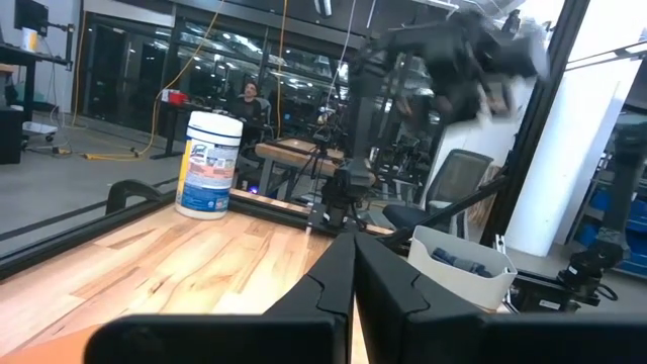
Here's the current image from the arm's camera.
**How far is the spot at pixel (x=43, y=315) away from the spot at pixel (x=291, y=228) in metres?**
0.49 m

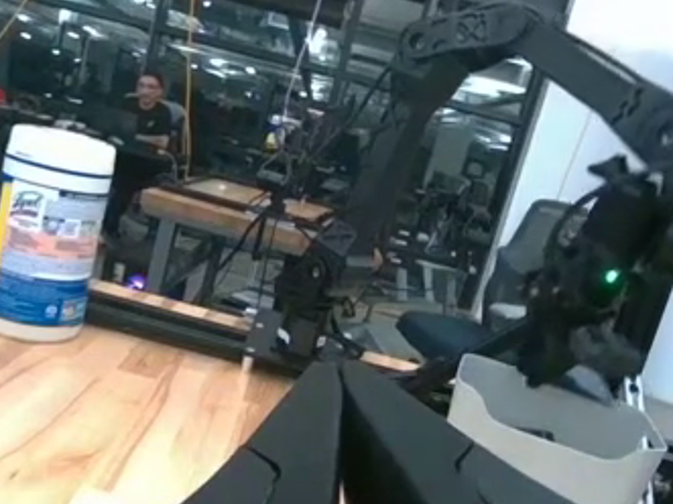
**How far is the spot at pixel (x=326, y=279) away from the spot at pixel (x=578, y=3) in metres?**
4.62 m

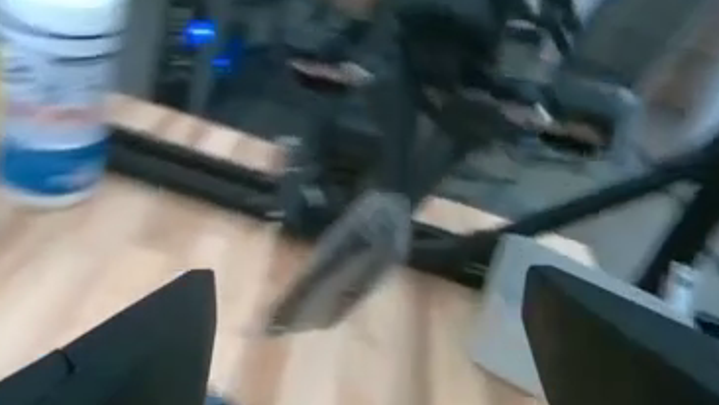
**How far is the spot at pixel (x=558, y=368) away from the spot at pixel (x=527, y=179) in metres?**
2.67 m

